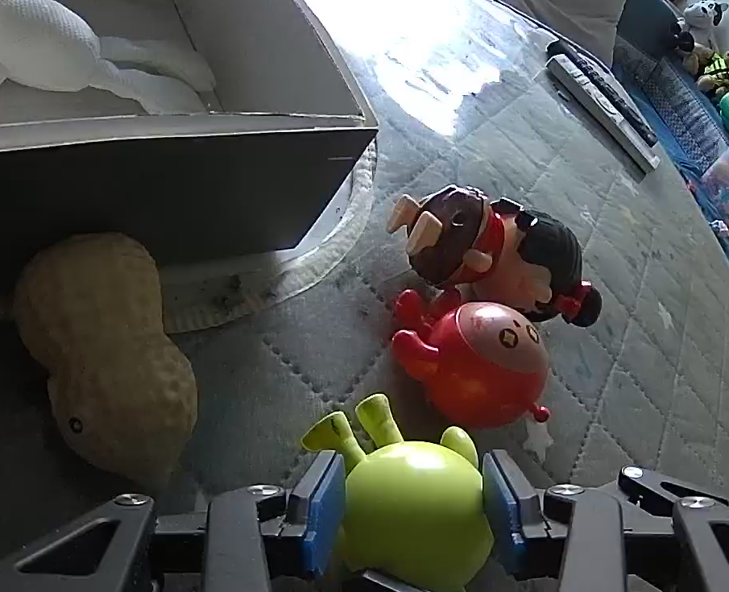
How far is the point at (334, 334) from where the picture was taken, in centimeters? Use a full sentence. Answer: Looking through the camera, the point at (334, 334) is about 23.2 cm away.
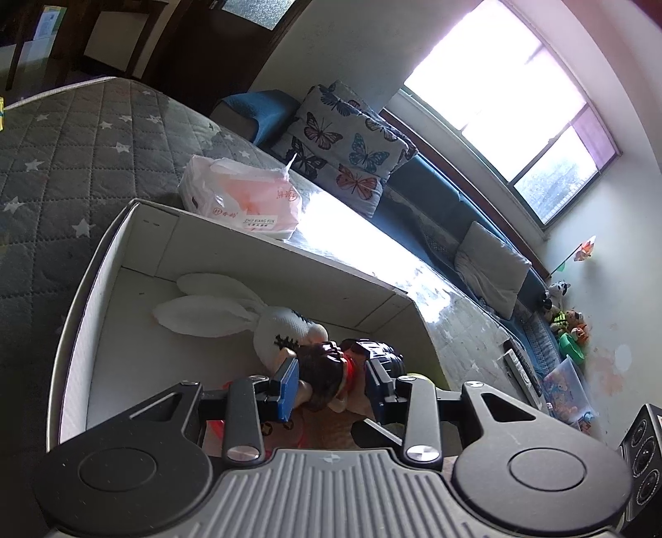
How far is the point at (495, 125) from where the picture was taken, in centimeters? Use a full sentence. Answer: Looking through the camera, the point at (495, 125) is about 215.9 cm away.
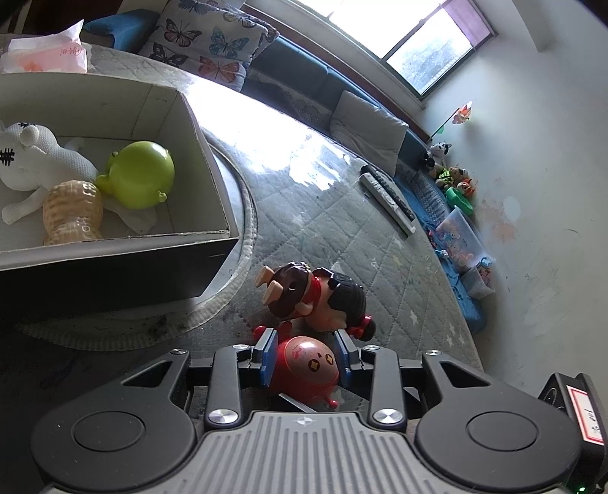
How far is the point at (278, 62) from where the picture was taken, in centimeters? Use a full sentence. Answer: Looking through the camera, the point at (278, 62) is about 141.0 cm away.
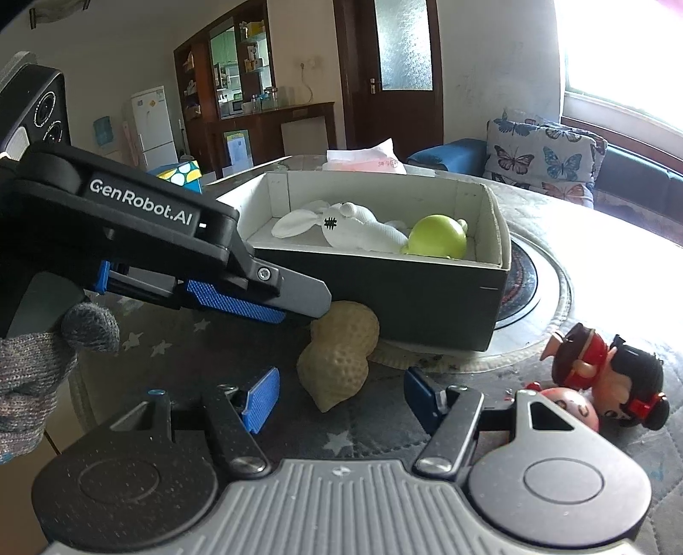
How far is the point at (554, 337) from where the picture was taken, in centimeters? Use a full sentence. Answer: Looking through the camera, the point at (554, 337) is about 16.2 cm away.
